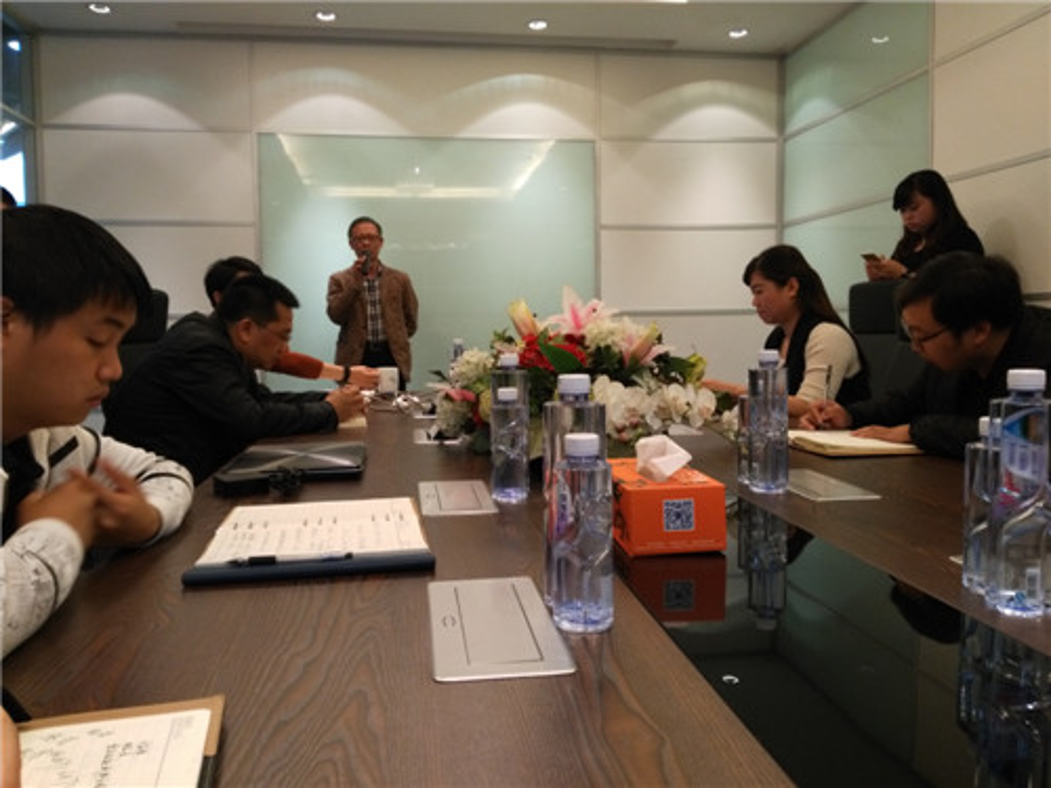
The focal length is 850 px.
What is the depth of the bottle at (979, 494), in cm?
86.0
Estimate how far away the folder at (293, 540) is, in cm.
113.6
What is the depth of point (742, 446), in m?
1.45
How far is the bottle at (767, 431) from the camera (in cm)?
139.8
